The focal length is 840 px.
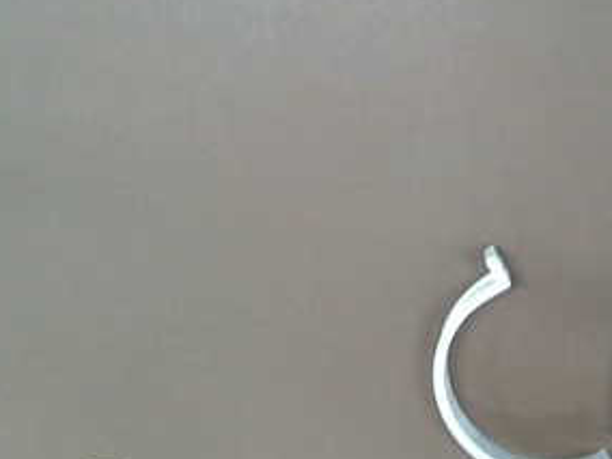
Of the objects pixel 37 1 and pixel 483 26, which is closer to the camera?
pixel 483 26

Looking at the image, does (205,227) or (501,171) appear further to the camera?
(205,227)

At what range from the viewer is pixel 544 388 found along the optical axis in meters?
0.60

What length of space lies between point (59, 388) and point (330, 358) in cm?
22.6

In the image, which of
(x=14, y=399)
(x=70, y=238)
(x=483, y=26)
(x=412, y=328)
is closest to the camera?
(x=483, y=26)

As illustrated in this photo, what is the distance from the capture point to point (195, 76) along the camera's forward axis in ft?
2.03

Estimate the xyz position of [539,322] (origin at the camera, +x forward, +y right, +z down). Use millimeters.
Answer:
(589, 169, 67)

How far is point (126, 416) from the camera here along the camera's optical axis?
69.5cm

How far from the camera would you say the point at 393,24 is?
22.52 inches

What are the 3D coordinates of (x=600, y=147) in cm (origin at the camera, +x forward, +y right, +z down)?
(55.2, 20.2, -5.6)

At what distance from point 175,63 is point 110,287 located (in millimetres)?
181

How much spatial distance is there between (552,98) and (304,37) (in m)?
0.18

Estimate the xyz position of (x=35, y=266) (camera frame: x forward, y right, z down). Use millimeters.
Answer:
(686, -206, 28)

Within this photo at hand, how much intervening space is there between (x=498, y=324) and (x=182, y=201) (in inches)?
9.90

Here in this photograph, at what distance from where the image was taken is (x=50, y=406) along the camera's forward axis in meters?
0.71

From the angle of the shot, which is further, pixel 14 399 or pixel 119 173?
pixel 14 399

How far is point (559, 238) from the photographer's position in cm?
57.3

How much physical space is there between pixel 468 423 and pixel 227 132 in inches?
10.93

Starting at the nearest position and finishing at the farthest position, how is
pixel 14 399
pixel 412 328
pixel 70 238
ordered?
1. pixel 412 328
2. pixel 70 238
3. pixel 14 399

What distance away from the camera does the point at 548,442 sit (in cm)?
60.7

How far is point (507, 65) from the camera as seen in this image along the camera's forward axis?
557mm

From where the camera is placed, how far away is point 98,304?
0.68 metres

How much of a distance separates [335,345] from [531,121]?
22.1 cm
